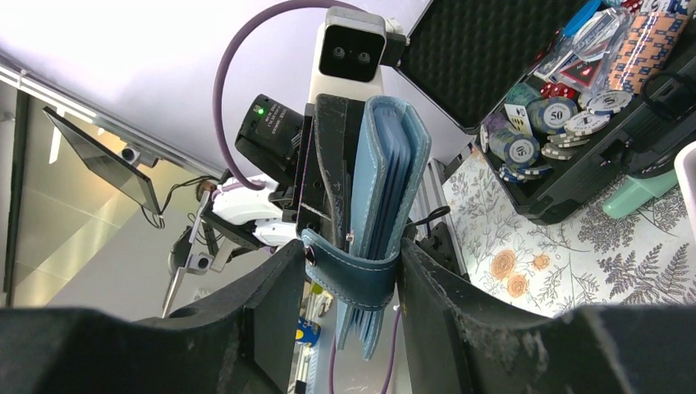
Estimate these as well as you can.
What lateral correction lines the TCP up with the wallet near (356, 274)? I need it in mm.
Answer: 3 millimetres right
How far into the scene is the wallet, counting from the camera? I need it in mm.
Answer: 134 millimetres
